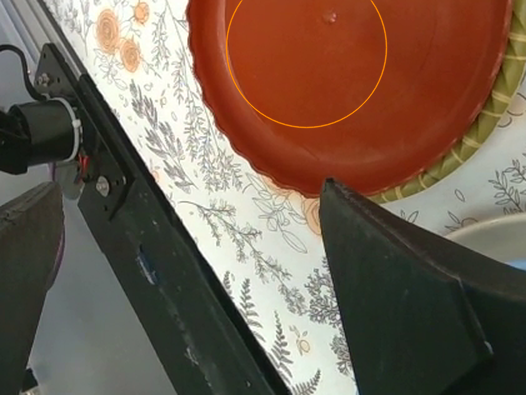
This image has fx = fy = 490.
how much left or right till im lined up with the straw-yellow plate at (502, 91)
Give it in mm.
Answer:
Right by 116 millimetres.
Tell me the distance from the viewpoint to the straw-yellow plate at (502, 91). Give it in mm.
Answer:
Around 181 millimetres.
